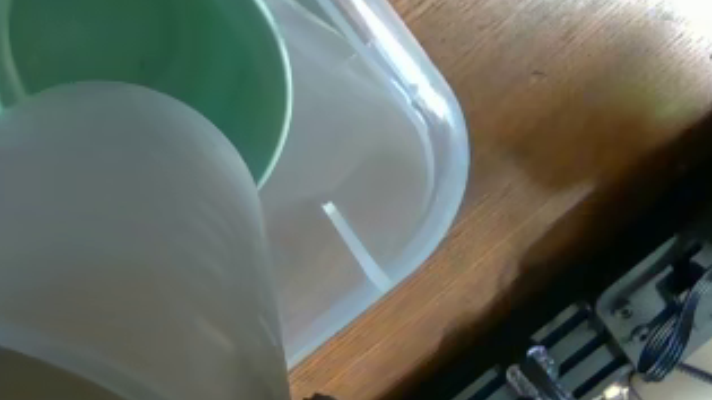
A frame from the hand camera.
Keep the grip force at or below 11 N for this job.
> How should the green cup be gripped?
gently, by its rim
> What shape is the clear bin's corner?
rounded
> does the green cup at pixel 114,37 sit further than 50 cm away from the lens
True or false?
False.
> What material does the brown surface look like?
wood
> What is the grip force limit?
11 N
